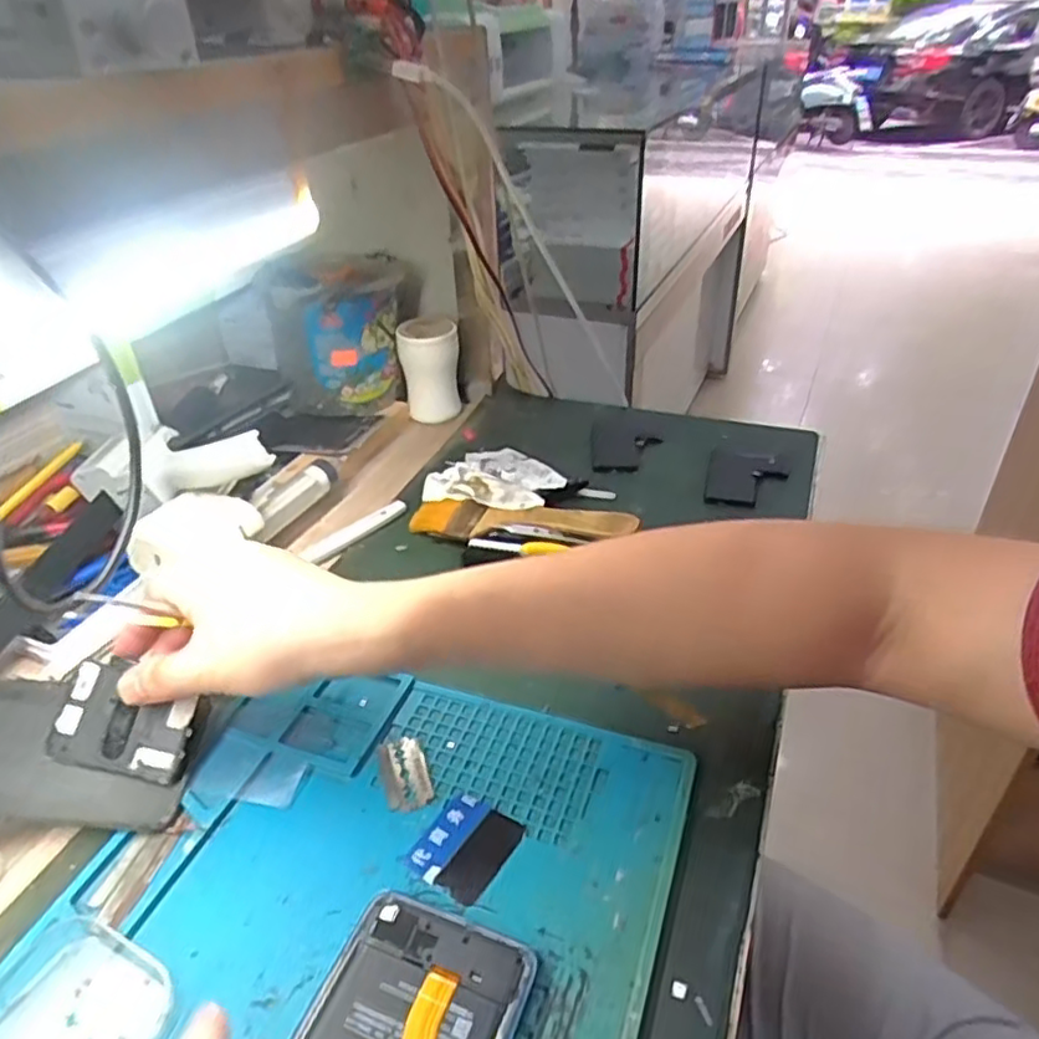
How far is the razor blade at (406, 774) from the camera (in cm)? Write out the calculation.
Edge pixels: (396, 738), (415, 810)
Physical size parallel to the image plane: about 3.8 cm
Apparent size = sqrt((415 - 396)^2 + (810 - 738)^2) = 74 px
Focal length: about 740 px
Distance = focal length * physical size / apparent size = 740 * 3.8 / 74 = 38.0 cm
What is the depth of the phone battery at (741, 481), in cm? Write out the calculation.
Edge pixels: (705, 477), (789, 476)
Physical size parallel to the image plane: about 6.5 cm
Apparent size = sqrt((789 - 705)^2 + (477 - 476)^2) = 84 px
Distance = focal length * physical size / apparent size = 740 * 6.5 / 84 = 57.3 cm
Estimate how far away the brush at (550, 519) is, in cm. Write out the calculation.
Edge pixels: (409, 520), (640, 520)
Physical size parallel to the image plane: about 16.3 cm
Apparent size = 640 - 409 = 231 px
Distance = focal length * physical size / apparent size = 740 * 16.3 / 231 = 52.2 cm
